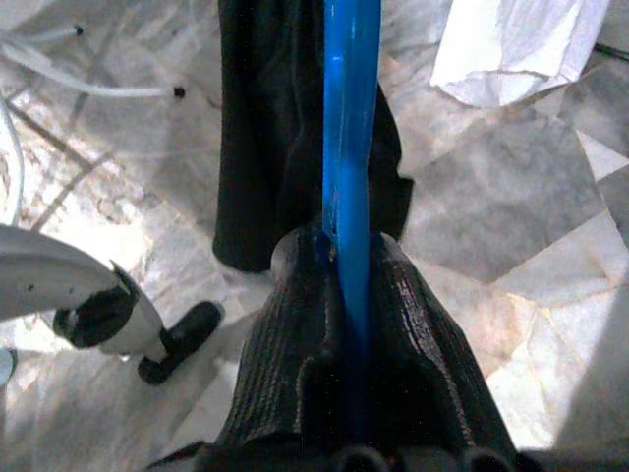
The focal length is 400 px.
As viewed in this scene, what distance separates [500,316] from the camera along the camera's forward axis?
2.476 feet

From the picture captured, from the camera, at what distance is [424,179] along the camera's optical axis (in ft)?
2.92

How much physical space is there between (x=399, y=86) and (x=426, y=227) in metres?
0.40

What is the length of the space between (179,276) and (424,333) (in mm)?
830

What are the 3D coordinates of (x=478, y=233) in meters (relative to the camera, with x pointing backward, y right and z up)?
(-0.827, 0.339, 0.001)

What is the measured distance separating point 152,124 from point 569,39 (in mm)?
957

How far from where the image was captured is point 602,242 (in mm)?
803

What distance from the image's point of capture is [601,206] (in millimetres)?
836

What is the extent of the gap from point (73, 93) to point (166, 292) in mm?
676

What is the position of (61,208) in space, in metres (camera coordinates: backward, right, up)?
(-0.933, -0.596, 0.059)

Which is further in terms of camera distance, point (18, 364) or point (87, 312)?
point (18, 364)

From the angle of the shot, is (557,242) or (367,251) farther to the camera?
(557,242)

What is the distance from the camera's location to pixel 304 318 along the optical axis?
0.06 m

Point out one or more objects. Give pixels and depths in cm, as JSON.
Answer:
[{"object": "blue bar", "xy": [350, 147], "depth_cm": 7.1}]

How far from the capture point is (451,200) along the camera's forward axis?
2.831 ft

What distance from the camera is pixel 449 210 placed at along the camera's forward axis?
85.2cm

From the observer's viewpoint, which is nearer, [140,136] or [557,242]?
[557,242]

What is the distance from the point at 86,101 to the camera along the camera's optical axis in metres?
1.07
